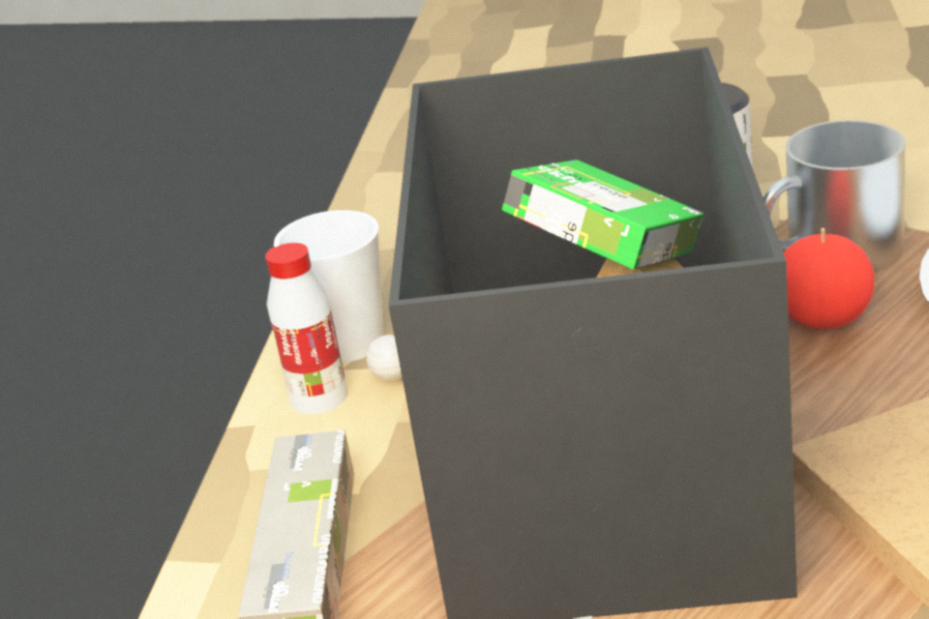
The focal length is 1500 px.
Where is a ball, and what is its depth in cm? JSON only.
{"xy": [384, 359], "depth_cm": 108.9}
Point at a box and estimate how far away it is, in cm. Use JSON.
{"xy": [602, 213], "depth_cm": 88.7}
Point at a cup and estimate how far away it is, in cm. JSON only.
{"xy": [344, 274], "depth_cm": 109.5}
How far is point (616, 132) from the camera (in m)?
1.028
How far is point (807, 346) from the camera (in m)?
1.073
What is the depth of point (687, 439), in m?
0.798
